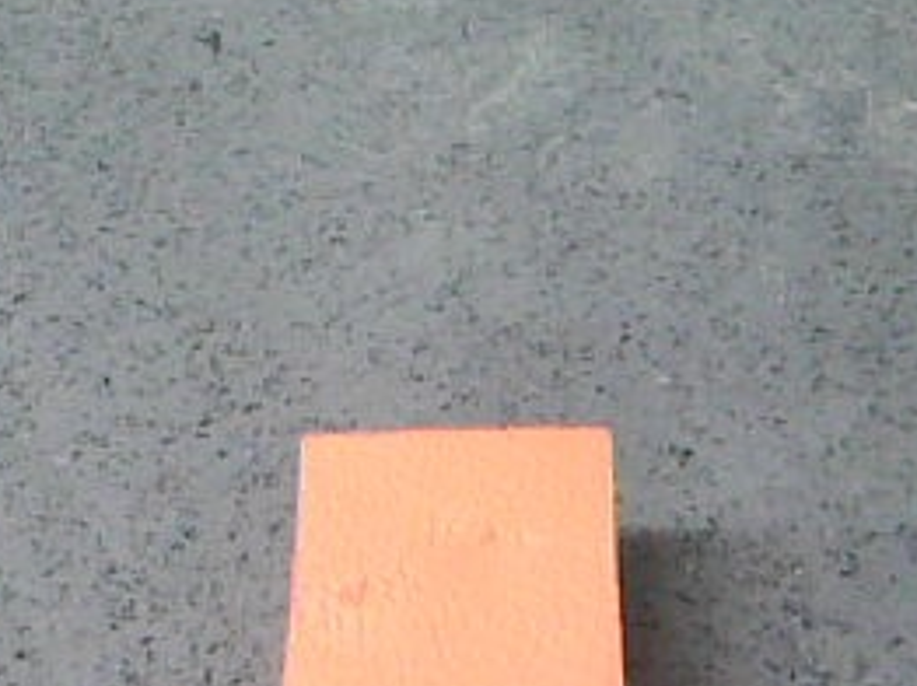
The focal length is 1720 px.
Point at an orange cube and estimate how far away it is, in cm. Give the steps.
Position in the image: (453, 628)
Edges: (288, 642), (621, 642)
Apparent size = 621 - 288 = 333 px
Physical size ≈ 5.7 cm
Depth = focal length * physical size / apparent size = 1720 * 5.7 / 333 = 29.4 cm
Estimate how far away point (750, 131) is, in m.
0.46
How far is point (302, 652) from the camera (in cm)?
29.7
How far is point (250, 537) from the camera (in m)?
0.39
